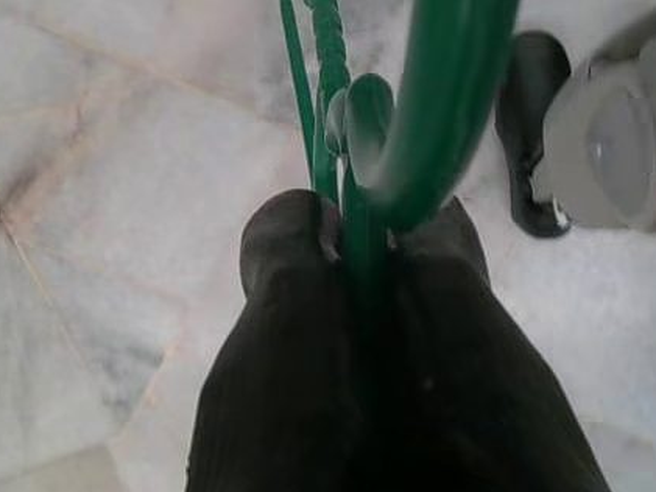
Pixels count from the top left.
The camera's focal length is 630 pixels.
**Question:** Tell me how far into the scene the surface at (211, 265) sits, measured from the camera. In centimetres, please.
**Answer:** 67.1

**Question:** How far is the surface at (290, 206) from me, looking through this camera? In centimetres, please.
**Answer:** 8.5

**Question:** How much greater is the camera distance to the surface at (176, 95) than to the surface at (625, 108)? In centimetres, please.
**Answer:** 36.4

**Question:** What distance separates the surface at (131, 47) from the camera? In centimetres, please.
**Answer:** 62.4

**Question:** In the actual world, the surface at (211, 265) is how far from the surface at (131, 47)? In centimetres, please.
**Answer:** 24.3

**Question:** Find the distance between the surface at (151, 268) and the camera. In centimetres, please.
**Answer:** 67.7

